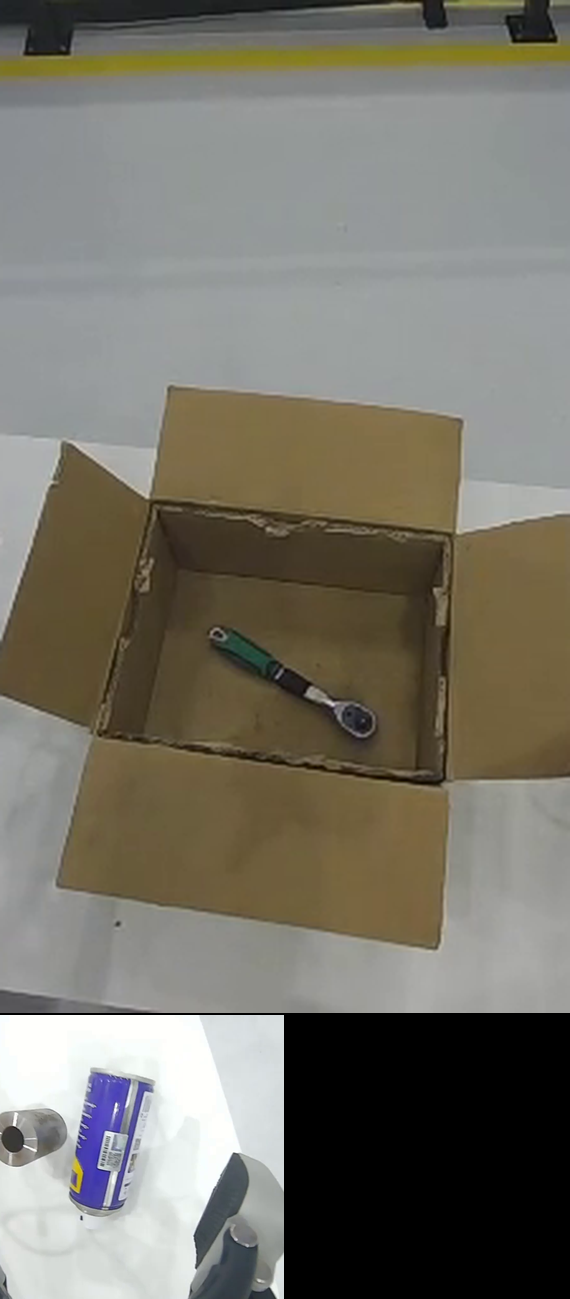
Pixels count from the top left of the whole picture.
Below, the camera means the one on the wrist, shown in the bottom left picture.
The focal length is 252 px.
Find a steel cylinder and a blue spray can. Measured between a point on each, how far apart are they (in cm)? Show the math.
Steel cylinder: pixel (28, 1131), depth ≈ 16.4 cm
Blue spray can: pixel (109, 1142), depth ≈ 15.9 cm
Offset in the image plane ≈ 5.4 cm
Depth offset = 16.4 - 15.9 = 0.5 cm
Distance = √(offset in the image plane² + depth offset²) = √(5.4² + 0.5²) = 5.4 cm
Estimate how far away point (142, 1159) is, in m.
0.204
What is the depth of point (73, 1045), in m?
0.197
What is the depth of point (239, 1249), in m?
0.070
